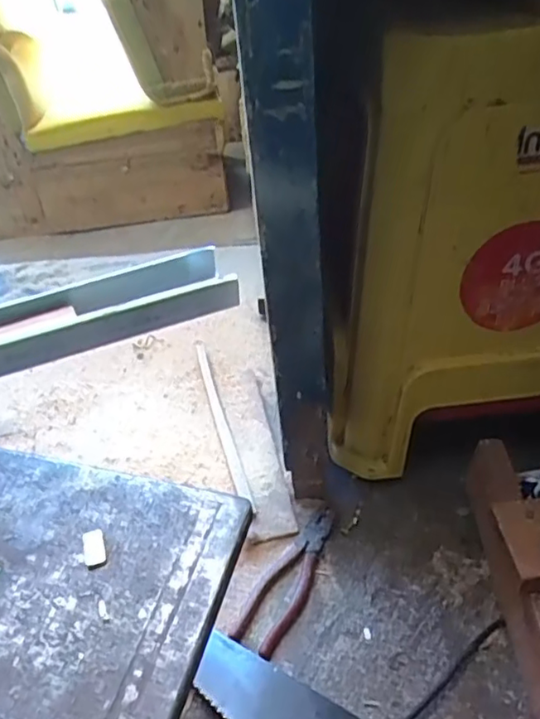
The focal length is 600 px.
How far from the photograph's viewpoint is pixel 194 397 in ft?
2.793

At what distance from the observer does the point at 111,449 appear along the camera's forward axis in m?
0.788

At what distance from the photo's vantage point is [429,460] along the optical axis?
74.7 cm

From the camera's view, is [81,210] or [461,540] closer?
[461,540]

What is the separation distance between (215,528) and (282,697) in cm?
22.5

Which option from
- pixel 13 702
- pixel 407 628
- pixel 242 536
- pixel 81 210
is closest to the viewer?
pixel 13 702

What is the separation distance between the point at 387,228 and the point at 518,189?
0.122 metres

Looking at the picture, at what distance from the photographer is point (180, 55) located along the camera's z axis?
4.169ft

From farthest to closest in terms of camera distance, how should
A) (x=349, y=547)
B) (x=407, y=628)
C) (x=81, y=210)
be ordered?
1. (x=81, y=210)
2. (x=349, y=547)
3. (x=407, y=628)

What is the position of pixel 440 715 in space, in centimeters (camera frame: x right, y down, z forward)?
(15.5, 32.5, 54.1)

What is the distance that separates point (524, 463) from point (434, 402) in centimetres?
25.8

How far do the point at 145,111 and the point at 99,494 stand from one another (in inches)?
45.43

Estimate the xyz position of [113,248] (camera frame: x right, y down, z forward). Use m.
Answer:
(-0.386, -0.272, 1.497)

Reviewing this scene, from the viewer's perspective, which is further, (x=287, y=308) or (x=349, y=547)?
(x=349, y=547)

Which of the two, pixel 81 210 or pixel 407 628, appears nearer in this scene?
pixel 407 628

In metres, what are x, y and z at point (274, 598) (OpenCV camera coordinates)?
(0.005, 0.255, 0.634)

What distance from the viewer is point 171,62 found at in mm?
1275

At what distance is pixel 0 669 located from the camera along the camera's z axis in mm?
359

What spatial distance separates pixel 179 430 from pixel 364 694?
1.290 ft

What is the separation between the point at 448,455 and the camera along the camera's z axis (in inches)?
29.56

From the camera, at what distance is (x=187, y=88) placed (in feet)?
4.294

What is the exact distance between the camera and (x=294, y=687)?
552 millimetres

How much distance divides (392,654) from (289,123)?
1.626ft
